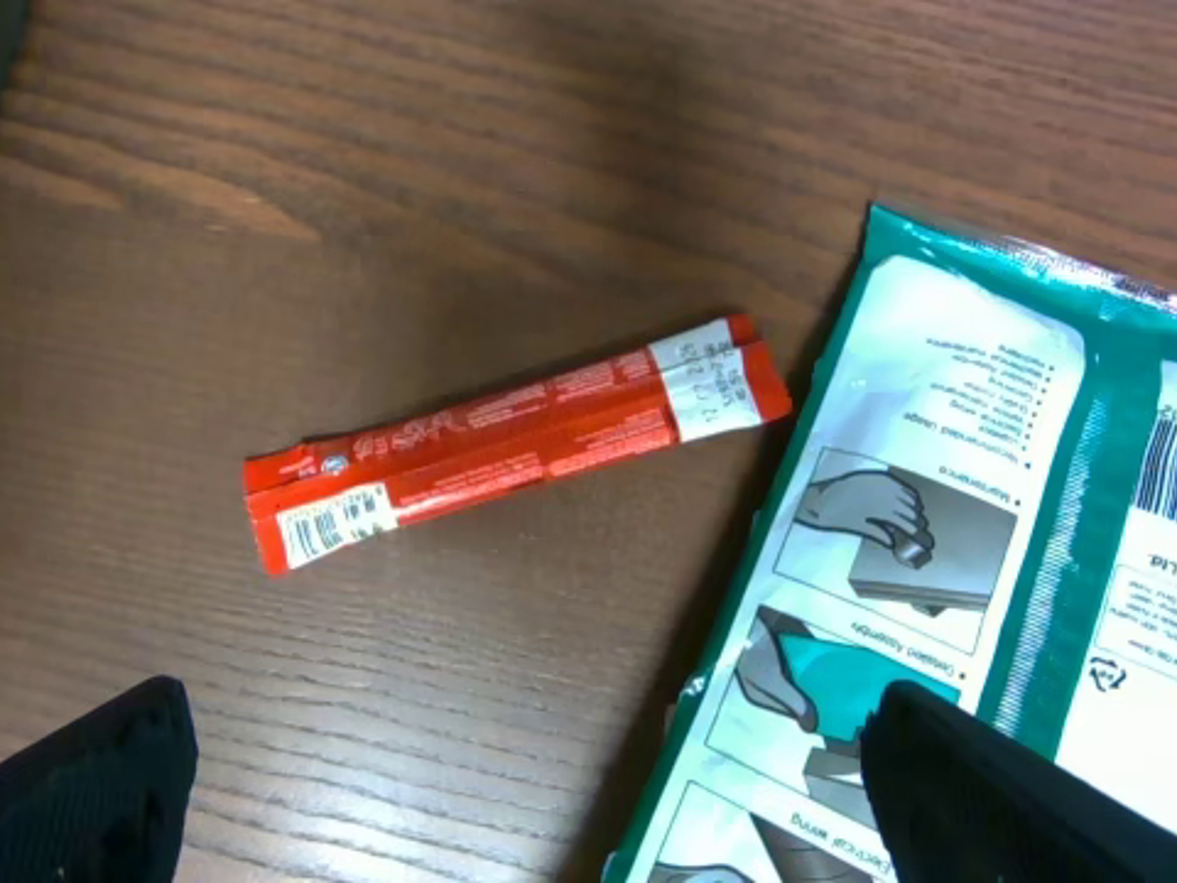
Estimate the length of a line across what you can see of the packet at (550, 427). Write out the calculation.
Physical size ≈ 15.7 cm
Opposite edges: (250, 521), (770, 359)
Size in pixels = √((770 - 250)² + (521 - 359)²) = 545 px
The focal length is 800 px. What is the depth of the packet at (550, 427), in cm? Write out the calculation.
Distance = focal length · physical size / size in pixels = 800 · 15.7 / 545 = 23.0 cm
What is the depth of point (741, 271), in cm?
24.3
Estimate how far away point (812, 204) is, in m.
0.24
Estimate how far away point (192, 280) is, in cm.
23.8
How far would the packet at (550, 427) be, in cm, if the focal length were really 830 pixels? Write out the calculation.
Distance = focal length · physical size / size in pixels = 830 · 15.7 / 545 = 23.9 cm
